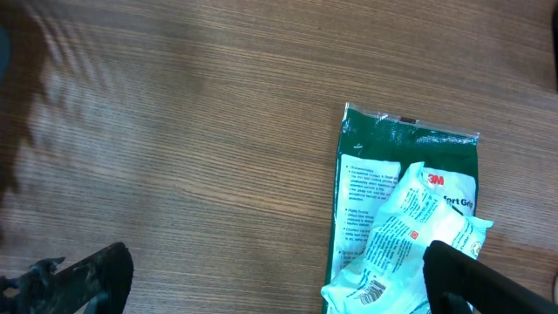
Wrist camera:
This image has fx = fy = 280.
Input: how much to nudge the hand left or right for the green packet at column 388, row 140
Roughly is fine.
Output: Right 0.10 m
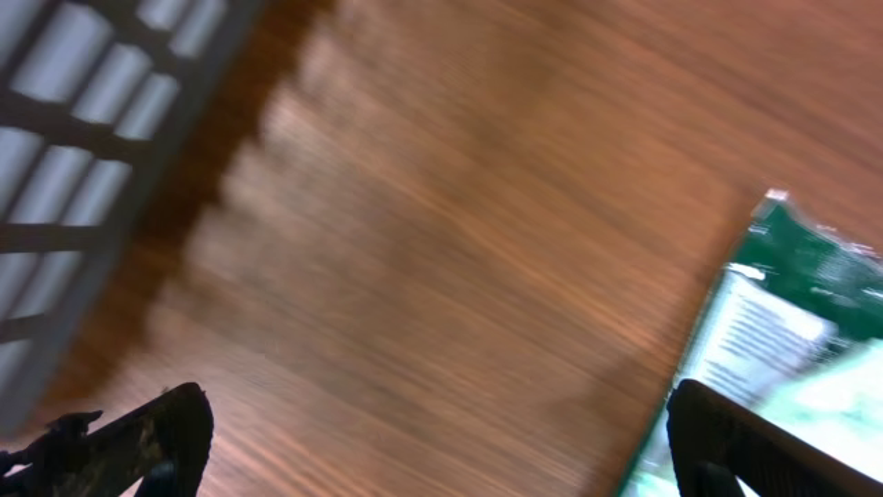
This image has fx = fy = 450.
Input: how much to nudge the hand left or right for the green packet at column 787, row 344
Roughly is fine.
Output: Right 0.16 m
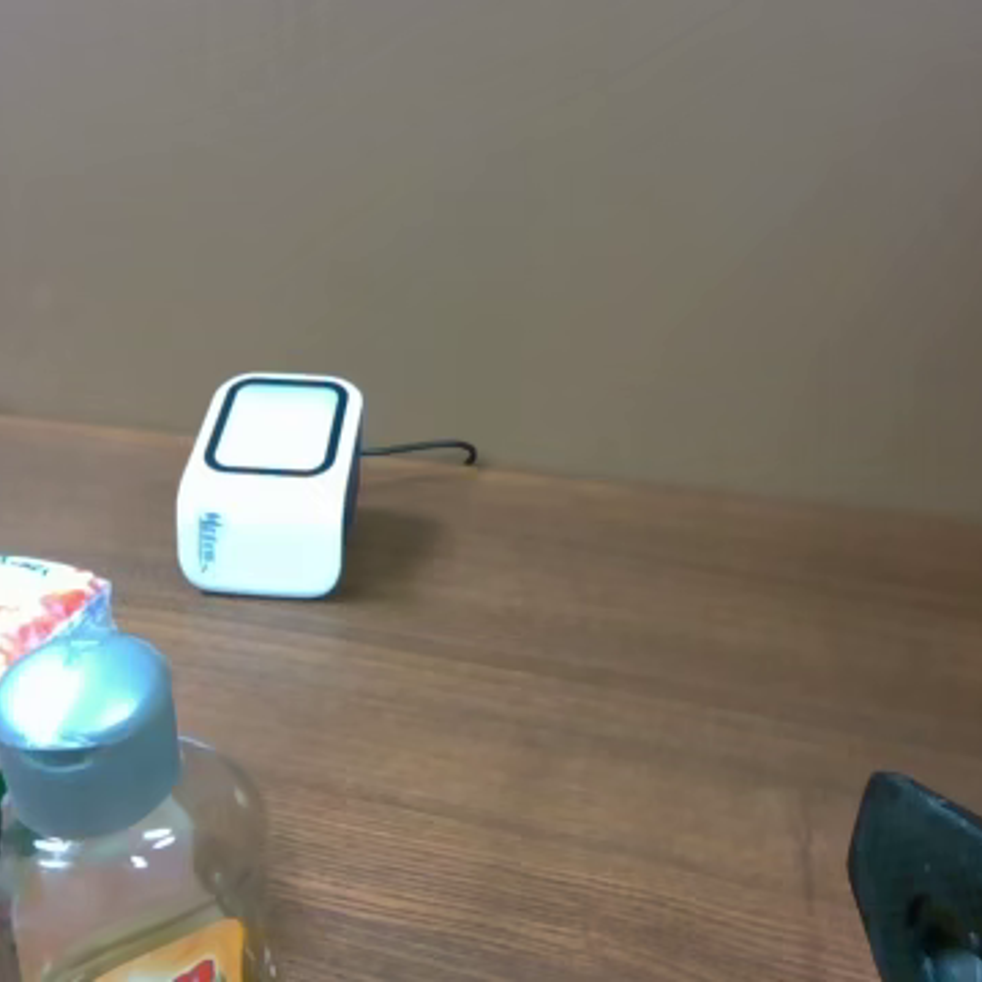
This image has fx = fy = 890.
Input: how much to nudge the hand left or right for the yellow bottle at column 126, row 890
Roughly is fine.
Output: Left 0.06 m
